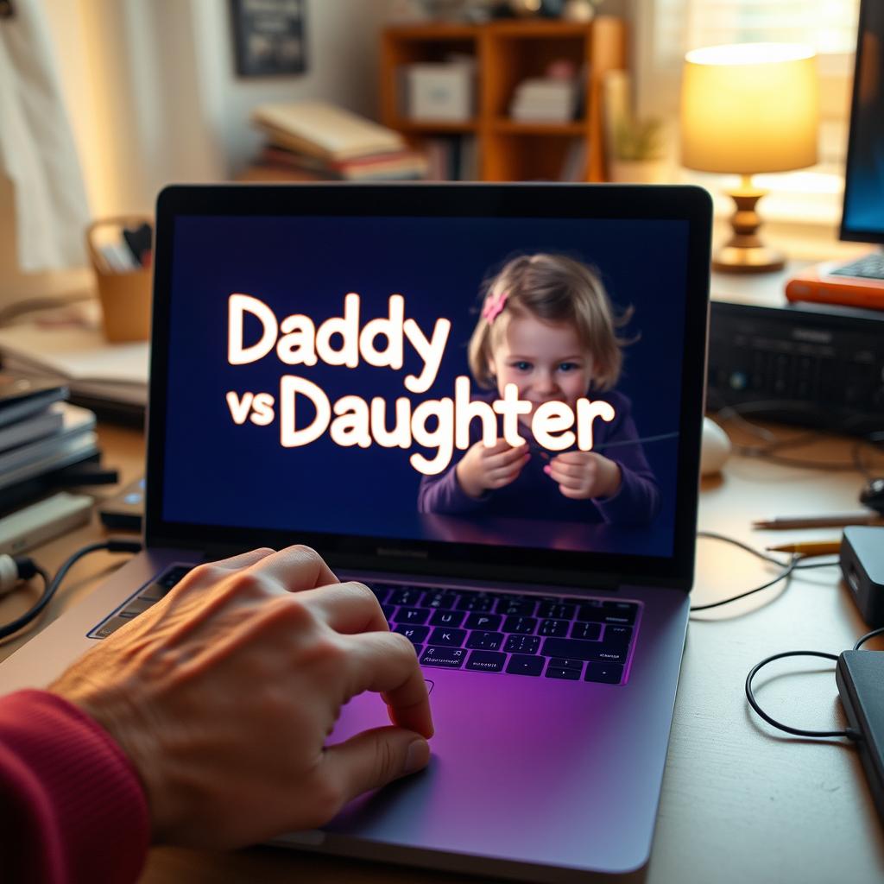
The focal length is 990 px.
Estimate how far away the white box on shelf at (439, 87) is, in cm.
228.9
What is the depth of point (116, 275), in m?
1.407
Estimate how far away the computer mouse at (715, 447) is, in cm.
100.4
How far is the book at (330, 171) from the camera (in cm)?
200.0
